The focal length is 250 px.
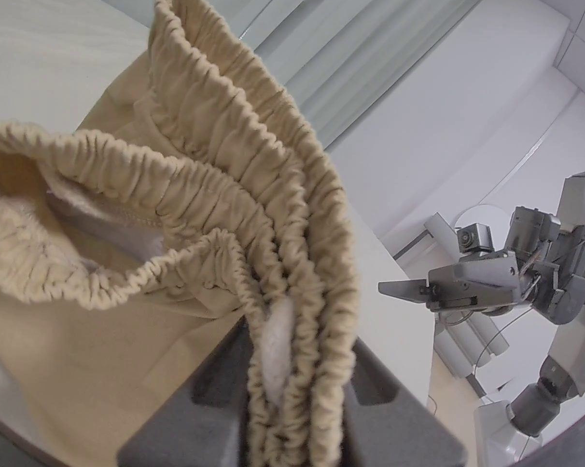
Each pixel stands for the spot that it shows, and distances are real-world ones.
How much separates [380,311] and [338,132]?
69.37 inches

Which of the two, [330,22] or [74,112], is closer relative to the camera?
[74,112]

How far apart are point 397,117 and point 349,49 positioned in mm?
801

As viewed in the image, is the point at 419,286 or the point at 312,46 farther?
the point at 312,46

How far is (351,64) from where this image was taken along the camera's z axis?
4.649 ft

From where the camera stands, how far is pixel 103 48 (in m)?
0.351

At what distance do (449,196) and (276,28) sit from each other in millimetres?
1982

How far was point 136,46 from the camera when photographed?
19.48 inches

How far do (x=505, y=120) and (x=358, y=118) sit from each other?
1351 millimetres

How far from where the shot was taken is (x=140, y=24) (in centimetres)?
64.2

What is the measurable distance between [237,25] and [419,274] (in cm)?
248.2

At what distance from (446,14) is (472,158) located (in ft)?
4.163

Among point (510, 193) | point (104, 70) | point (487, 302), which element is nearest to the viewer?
point (487, 302)

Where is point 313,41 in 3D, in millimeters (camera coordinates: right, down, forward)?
(129, -1068, 1136)

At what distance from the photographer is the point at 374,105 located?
1.897 m

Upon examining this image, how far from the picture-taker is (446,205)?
207.2 cm

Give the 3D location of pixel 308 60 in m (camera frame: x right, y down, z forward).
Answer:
(0.100, -1.018, 1.253)

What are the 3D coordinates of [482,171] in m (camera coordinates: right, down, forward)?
(1.749, -0.491, 1.913)

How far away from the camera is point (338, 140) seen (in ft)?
6.737

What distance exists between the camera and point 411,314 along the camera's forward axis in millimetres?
734

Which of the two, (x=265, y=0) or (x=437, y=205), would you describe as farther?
(x=437, y=205)

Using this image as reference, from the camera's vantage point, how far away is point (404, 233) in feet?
7.305

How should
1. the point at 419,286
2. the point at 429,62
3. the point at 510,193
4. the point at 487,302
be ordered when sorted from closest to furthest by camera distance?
the point at 487,302 → the point at 419,286 → the point at 429,62 → the point at 510,193
